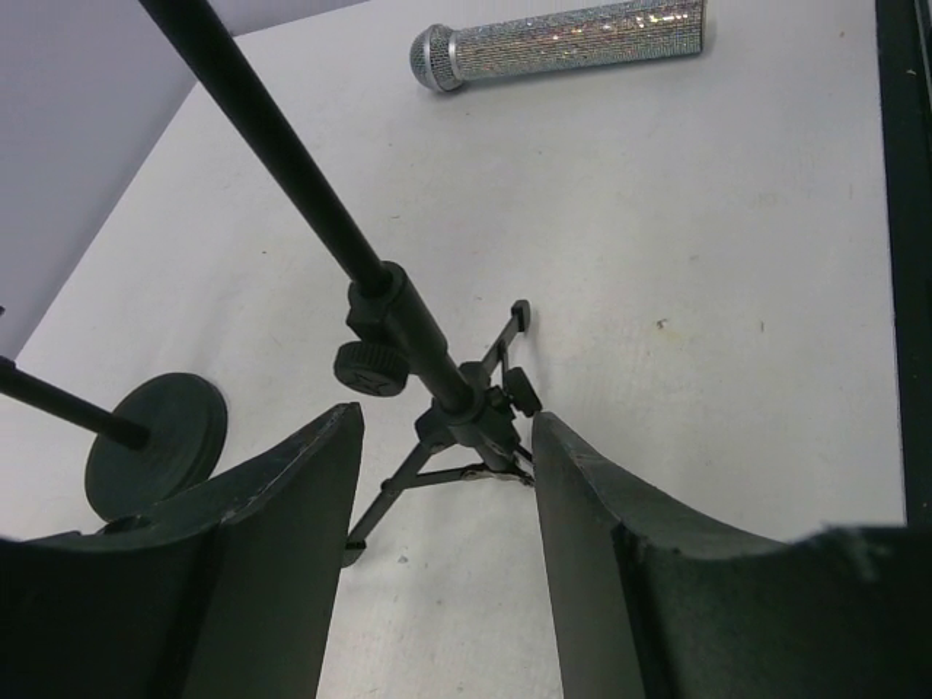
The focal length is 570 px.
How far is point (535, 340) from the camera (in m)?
0.343
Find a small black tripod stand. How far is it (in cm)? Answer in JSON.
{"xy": [402, 342], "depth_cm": 17.2}
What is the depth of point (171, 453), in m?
0.385
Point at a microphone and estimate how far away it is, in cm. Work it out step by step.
Location: (642, 29)
Endpoints: (410, 62), (704, 25)
Size in the image = sqrt((704 - 410)^2 + (62 - 25)^2) = 296 px
Actual size: about 22.5 cm
Distance = focal length * actual size / size in the image = 570 * 22.5 / 296 = 43.3 cm
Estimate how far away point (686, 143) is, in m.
0.373
